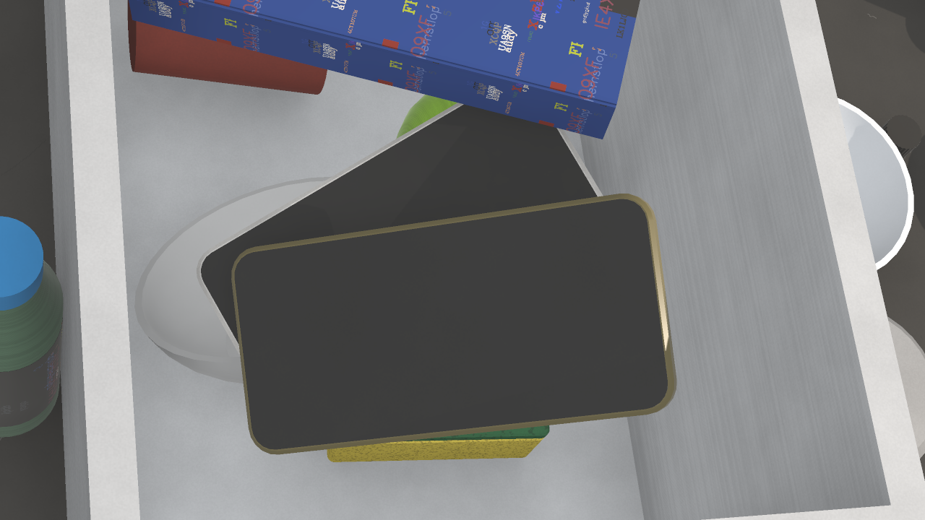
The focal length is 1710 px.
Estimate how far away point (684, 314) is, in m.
0.699
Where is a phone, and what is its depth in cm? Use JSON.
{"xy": [455, 326], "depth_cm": 60.2}
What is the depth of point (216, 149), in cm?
77.2
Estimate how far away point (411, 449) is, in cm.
71.9
